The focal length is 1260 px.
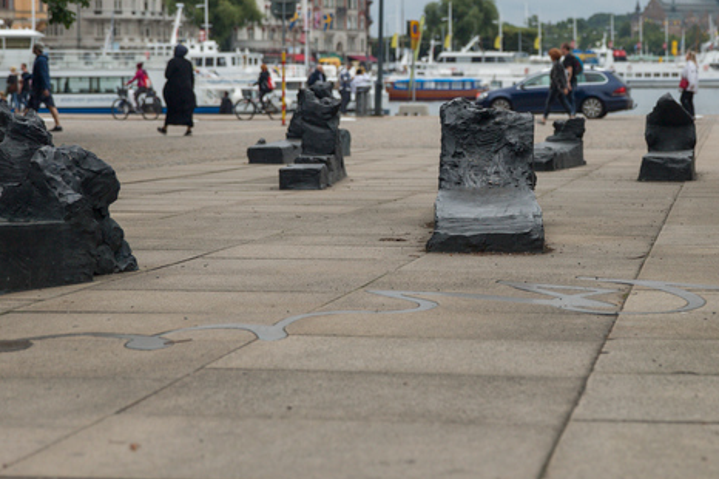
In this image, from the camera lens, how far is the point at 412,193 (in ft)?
41.4

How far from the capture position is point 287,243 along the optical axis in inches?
338

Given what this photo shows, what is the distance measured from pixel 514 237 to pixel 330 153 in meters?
6.72

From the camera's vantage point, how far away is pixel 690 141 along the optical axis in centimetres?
1439

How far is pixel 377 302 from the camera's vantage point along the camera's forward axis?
238 inches

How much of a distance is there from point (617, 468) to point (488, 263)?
4.18m

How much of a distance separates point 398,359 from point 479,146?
190 inches

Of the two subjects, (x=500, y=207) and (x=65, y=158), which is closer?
(x=65, y=158)

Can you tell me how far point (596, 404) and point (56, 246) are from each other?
3.69 meters

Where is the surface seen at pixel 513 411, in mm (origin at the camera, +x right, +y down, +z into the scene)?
(471, 528, 3874)

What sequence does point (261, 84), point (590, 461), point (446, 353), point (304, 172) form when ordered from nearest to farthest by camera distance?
point (590, 461)
point (446, 353)
point (304, 172)
point (261, 84)

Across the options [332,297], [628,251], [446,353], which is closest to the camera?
[446,353]

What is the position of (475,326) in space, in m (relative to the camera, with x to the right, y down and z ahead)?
(0.49, 0.37, 5.33)

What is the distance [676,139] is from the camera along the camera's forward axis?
566 inches

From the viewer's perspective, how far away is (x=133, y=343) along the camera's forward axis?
16.9 ft

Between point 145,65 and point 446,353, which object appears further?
point 145,65

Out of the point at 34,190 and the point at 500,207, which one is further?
the point at 500,207

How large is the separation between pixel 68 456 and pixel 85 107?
4973 centimetres

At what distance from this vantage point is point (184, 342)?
5.15 metres

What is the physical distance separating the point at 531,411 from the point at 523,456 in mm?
496

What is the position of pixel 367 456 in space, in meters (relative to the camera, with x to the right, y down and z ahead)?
(0.02, 0.58, 3.42)

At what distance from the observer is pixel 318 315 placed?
5.69 meters

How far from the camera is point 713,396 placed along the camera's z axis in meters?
4.03
